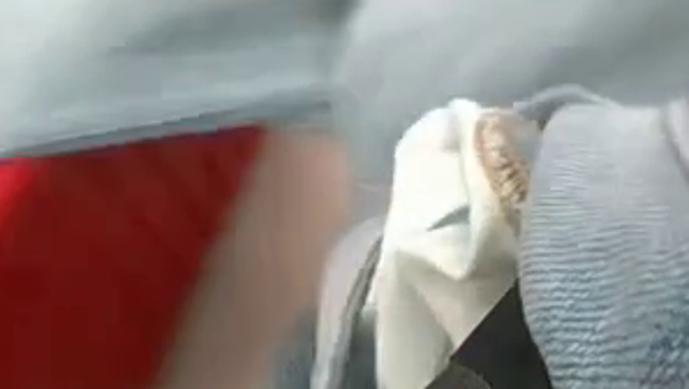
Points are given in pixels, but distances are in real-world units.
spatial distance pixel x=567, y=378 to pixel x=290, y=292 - 46.2 cm
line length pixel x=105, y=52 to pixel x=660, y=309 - 30.6 cm
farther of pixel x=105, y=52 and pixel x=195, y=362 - pixel x=195, y=362
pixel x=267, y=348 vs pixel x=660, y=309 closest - pixel x=660, y=309
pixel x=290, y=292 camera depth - 52.3 cm
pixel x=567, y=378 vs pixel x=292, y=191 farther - pixel x=292, y=191
